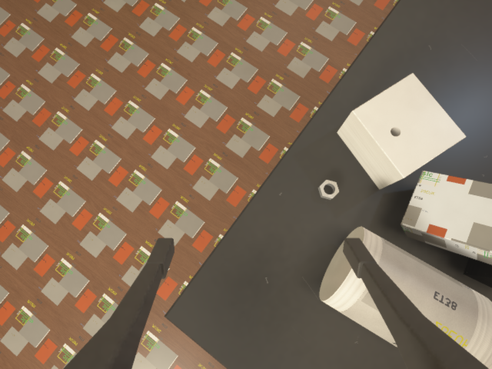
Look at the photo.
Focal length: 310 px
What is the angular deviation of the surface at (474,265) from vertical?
~0 degrees
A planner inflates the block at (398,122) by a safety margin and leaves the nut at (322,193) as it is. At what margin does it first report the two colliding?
~3 cm
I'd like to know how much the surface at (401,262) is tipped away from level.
~37 degrees
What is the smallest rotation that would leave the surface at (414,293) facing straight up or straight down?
~7 degrees
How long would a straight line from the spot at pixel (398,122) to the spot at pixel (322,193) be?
~9 cm
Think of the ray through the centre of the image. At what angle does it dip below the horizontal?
~78 degrees
